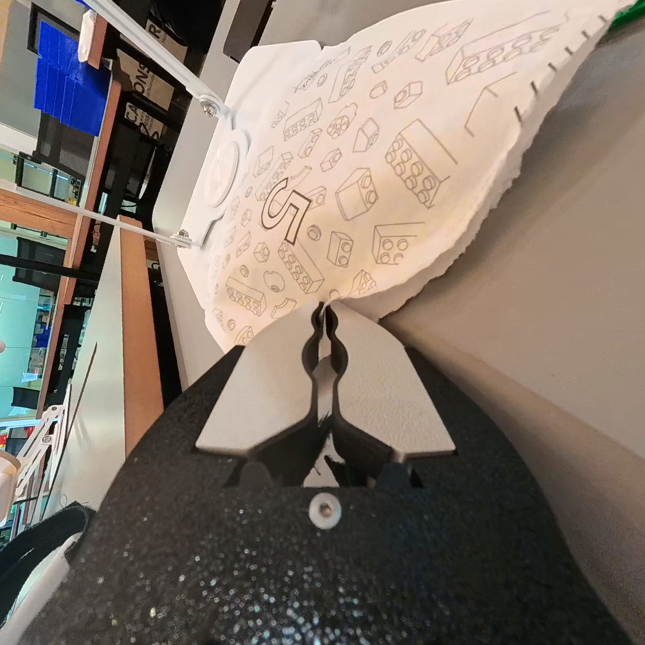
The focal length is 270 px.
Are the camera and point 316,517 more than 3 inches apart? No
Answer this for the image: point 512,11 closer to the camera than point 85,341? Yes
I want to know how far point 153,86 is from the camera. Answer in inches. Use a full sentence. The distance from the camera to point 153,86 is 111.8 inches.
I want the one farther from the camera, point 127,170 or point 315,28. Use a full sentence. Out of point 127,170 and point 315,28, the one further from the camera is point 127,170.
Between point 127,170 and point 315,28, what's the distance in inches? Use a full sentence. The real-world distance between point 127,170 and point 315,28 is approximately 61.0 inches.
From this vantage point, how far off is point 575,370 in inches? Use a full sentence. The scene depth at point 575,370 is 3.1 inches.
